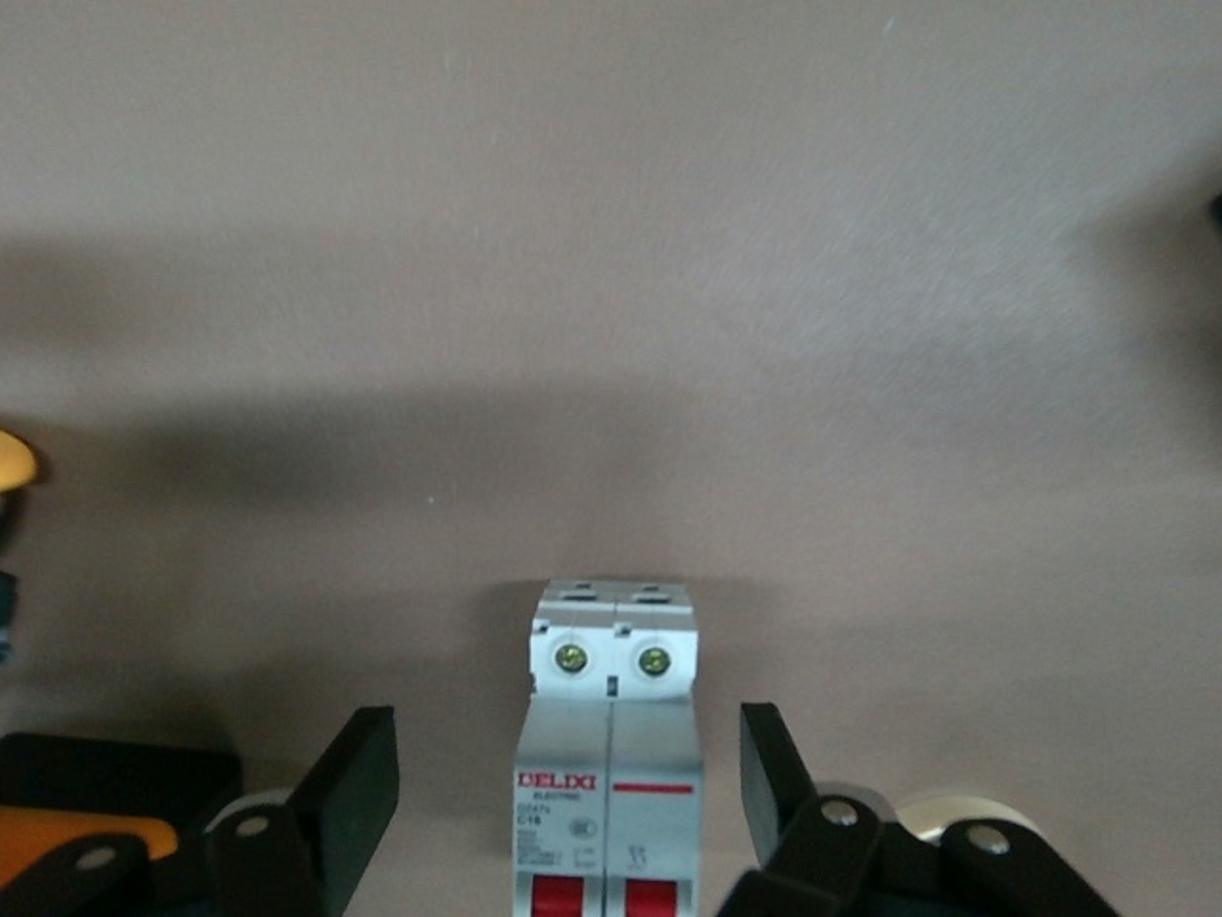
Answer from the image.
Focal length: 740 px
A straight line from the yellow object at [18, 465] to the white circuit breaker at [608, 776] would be 17.1 cm long.
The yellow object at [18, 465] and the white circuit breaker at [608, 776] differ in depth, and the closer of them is the white circuit breaker.
